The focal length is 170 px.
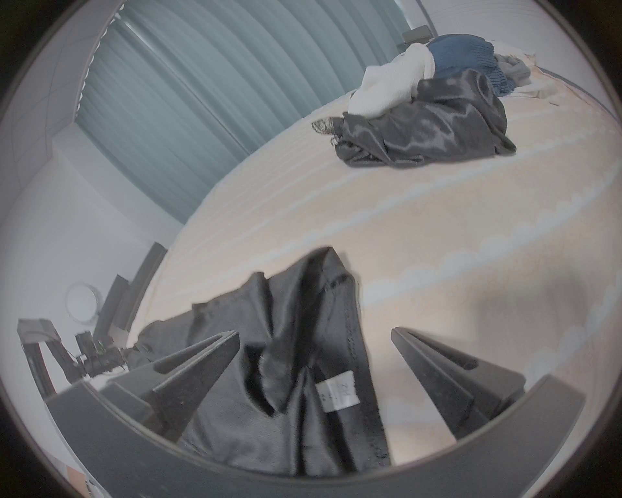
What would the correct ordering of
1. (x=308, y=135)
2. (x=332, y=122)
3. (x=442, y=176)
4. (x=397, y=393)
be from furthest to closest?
(x=308, y=135) → (x=332, y=122) → (x=442, y=176) → (x=397, y=393)

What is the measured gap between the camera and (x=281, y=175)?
0.364 m

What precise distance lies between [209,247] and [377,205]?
39.0cm

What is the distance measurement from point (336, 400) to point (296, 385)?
31 mm

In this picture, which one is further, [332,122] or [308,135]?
[308,135]

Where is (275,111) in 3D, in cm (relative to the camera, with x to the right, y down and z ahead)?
(-28.2, -111.4, 110.7)

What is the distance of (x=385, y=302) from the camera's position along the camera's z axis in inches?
4.14

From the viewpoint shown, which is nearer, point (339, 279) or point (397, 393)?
point (397, 393)

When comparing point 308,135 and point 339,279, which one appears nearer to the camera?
point 339,279

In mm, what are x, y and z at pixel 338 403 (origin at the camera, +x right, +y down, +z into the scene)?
(17, 96, 82)

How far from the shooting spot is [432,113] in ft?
0.393

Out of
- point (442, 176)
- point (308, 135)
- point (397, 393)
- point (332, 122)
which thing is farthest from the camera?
point (308, 135)

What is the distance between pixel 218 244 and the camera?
0.346m

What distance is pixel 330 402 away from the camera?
8.4 centimetres

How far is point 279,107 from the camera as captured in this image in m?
1.085

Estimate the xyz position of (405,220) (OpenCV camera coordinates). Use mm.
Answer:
(79, -24, 128)

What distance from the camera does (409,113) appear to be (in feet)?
0.467

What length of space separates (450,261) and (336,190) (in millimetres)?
154

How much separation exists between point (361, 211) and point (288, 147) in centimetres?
47.8

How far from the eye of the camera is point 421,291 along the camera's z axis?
0.095 m

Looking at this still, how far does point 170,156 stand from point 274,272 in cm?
211.0

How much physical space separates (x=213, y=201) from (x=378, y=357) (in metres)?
0.943

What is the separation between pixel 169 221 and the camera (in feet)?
6.476
